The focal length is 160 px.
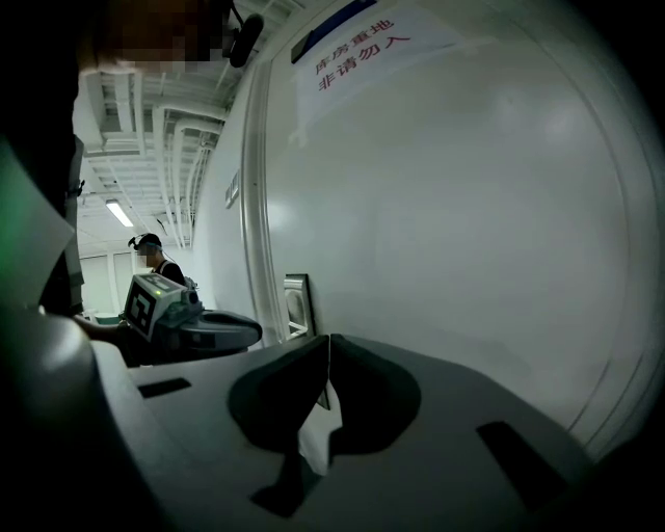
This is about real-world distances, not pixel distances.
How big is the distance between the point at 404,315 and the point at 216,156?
55.62 inches

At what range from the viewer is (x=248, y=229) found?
39.0cm

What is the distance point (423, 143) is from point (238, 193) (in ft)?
1.92

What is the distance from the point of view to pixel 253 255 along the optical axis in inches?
15.41

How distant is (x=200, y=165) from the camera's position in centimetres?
119.6

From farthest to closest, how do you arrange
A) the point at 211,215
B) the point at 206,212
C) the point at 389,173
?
the point at 206,212 → the point at 211,215 → the point at 389,173

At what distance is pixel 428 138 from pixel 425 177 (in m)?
0.04

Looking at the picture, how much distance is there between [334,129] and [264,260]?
1.056 ft

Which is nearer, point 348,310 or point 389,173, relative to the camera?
point 389,173

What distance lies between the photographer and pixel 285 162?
29.5cm

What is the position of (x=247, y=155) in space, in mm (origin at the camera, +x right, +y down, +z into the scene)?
(-253, -317, 378)

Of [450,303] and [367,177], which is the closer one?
[450,303]

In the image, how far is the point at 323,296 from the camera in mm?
261

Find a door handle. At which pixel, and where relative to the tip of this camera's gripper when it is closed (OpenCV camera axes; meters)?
[296,306], offset (-0.066, 0.034, 0.195)

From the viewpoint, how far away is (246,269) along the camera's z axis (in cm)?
41.0

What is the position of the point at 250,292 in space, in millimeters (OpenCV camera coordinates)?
(-233, 85, 411)

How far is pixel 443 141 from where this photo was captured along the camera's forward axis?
11.8 centimetres

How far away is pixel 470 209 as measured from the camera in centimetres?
11.5
